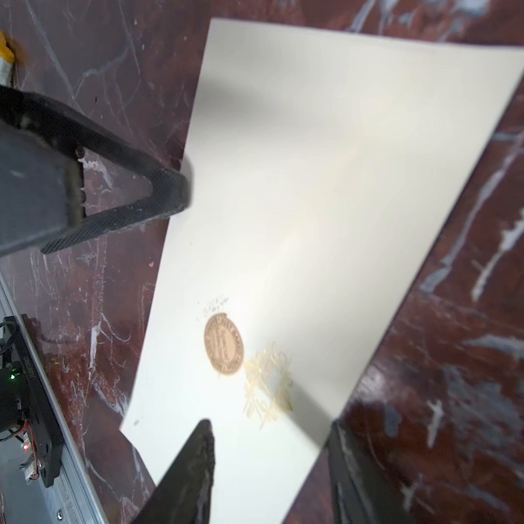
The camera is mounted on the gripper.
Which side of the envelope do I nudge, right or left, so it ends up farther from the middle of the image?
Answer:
left
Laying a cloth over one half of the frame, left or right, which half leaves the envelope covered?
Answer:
right
